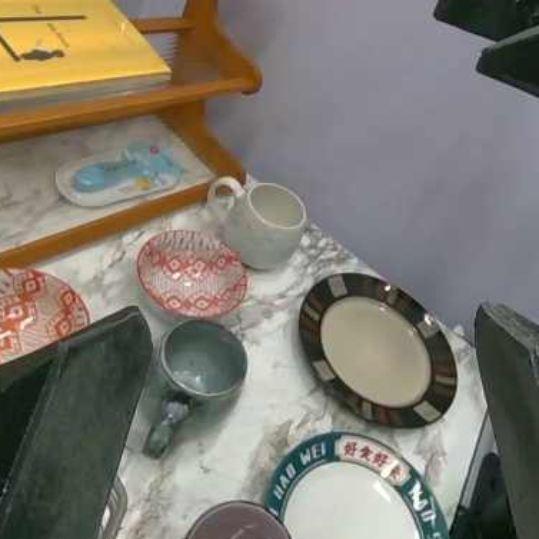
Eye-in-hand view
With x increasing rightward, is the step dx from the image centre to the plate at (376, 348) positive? yes
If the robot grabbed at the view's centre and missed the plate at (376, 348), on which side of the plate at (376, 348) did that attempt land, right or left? left
